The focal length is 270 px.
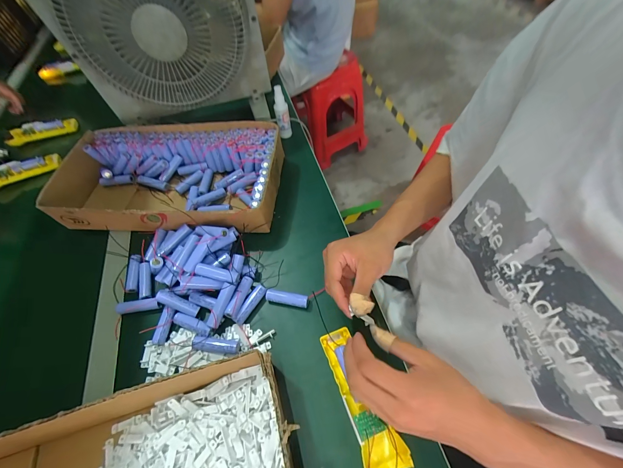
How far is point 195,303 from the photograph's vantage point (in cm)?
41.9

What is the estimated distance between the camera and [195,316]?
1.357 feet

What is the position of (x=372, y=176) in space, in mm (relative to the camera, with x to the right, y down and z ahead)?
(356, -332, 1569)

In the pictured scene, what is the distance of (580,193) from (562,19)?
152mm

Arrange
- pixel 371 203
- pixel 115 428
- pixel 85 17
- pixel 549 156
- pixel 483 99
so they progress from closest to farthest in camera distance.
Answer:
pixel 549 156
pixel 483 99
pixel 115 428
pixel 85 17
pixel 371 203

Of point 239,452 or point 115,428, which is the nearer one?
point 239,452

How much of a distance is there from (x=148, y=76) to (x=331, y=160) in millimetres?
1156

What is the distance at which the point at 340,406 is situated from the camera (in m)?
0.34

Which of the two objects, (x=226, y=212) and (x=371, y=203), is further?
(x=371, y=203)

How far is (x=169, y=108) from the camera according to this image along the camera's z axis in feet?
2.02

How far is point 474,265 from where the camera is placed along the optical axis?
302 millimetres

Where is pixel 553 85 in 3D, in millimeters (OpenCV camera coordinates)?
(202, -124, 226)

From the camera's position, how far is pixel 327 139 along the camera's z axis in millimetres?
1534

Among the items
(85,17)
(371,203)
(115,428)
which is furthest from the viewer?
(371,203)

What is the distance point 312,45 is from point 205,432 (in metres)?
1.36

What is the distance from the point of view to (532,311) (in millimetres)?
243

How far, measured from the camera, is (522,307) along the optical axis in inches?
9.88

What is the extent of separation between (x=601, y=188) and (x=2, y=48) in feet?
5.37

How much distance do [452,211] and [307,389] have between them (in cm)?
29.4

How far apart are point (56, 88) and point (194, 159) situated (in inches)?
33.69

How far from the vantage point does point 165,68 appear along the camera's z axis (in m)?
0.53

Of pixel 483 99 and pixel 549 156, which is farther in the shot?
pixel 483 99

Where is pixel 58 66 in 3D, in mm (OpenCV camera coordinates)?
(-855, -564, 914)
